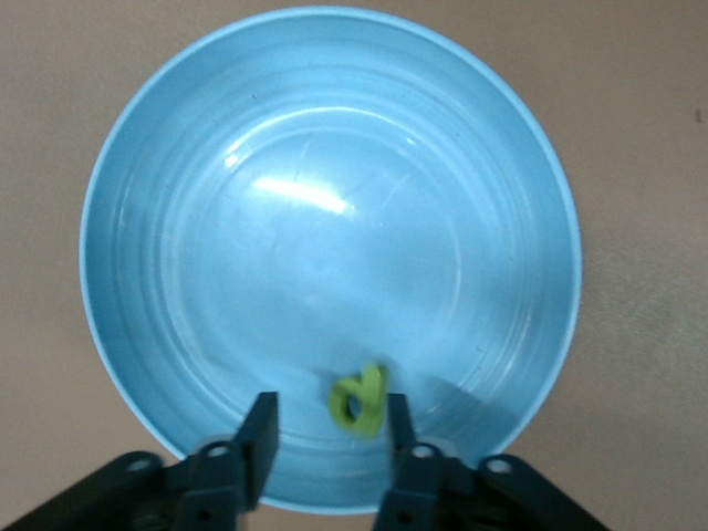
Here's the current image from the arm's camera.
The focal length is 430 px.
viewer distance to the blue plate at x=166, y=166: 18cm.
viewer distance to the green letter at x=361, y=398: 19cm.
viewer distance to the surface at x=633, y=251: 18cm.
